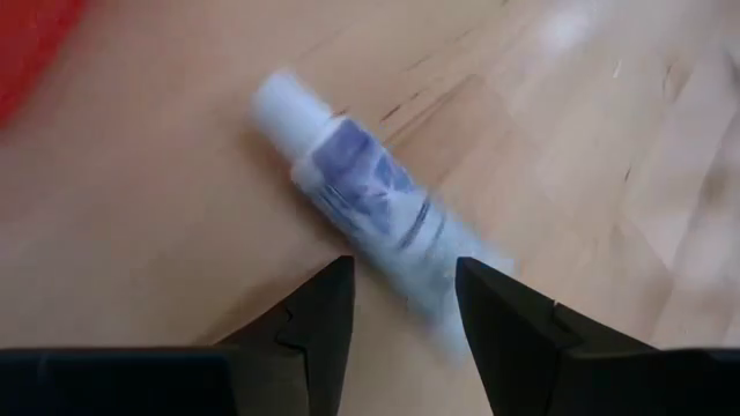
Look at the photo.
Q: In the wrist view, how should the gripper be shifted to sit in line with the small white-blue toothpaste tube in millimetres?
A: 1 millimeter right, 13 millimeters up
Q: From the camera, how far is the small white-blue toothpaste tube in millimetres?
A: 104 millimeters
